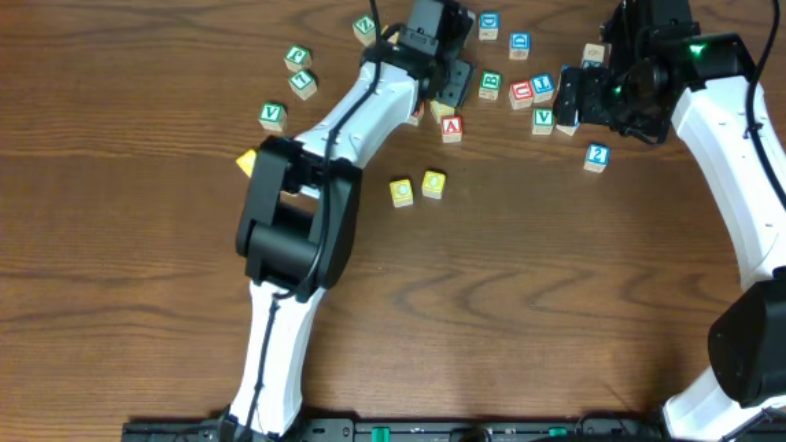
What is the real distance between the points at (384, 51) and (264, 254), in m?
0.270
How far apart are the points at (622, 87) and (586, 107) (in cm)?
5.2
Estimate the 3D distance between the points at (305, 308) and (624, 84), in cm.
39.9
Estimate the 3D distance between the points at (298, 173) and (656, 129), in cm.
41.5
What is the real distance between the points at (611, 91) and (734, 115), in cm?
20.0
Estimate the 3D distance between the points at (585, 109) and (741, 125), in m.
0.226
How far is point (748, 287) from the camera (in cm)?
47.5
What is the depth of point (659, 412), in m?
0.707
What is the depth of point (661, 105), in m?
0.572
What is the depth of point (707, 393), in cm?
59.0
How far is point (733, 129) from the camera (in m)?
0.501
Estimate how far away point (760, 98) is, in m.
0.518
